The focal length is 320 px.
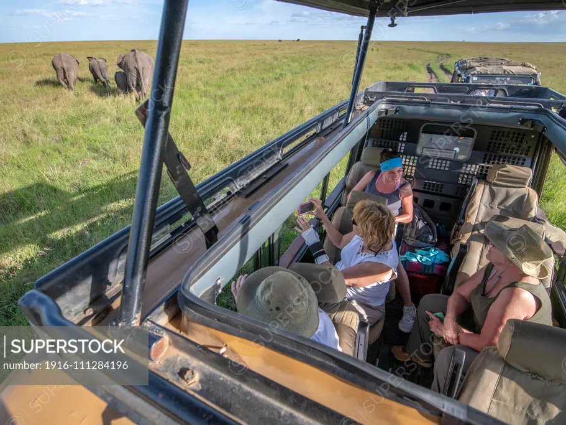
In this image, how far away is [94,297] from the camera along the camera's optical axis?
1102 millimetres

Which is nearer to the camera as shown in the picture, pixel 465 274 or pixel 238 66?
pixel 465 274

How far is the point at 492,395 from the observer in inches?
55.6

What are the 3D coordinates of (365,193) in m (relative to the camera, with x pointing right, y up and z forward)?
(0.82, 0.19, 3.22)

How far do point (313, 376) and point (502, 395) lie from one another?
43.1 inches

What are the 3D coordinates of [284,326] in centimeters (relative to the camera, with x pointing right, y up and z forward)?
(1, -48, 137)

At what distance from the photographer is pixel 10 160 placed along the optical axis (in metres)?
5.88

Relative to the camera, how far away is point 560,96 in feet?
12.6

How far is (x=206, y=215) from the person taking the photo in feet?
4.12

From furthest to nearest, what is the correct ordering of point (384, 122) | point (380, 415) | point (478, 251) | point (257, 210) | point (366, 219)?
1. point (384, 122)
2. point (478, 251)
3. point (366, 219)
4. point (257, 210)
5. point (380, 415)

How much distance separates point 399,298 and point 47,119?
9.03 m

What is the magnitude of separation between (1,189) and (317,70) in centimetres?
1915

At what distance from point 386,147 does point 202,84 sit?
11.9 meters

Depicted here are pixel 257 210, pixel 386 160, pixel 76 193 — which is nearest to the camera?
pixel 257 210

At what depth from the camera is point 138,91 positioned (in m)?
12.4

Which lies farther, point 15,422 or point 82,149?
point 82,149

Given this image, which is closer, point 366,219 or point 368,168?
point 366,219

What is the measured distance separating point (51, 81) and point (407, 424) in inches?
691

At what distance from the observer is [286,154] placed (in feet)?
8.33

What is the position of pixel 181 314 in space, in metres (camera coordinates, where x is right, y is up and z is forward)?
(-0.34, -0.34, 1.10)

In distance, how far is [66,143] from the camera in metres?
6.92

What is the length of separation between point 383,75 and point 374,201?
19.3 meters

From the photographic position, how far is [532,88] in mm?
4814
